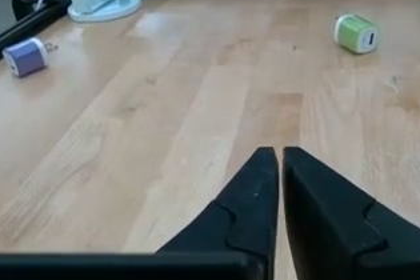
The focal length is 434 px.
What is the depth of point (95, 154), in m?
0.324
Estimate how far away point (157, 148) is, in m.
0.324
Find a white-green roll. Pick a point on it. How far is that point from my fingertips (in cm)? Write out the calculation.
Where the fingertips would meet: at (275, 161), depth: about 11.0 cm
White-green roll: at (356, 35), depth: about 42.1 cm
Ahead = object depth - fingertip depth = 42.1 - 11.0 = 31.1 cm
Right of the fingertips: about 10.8 cm
Down from the fingertips: about -6.8 cm
Straight-line distance = sqrt(ahead^2 + right^2 + down^2) = sqrt(31.1^2 + 10.8^2 + (-6.8)^2) = 33.6 cm
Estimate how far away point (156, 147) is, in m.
0.326
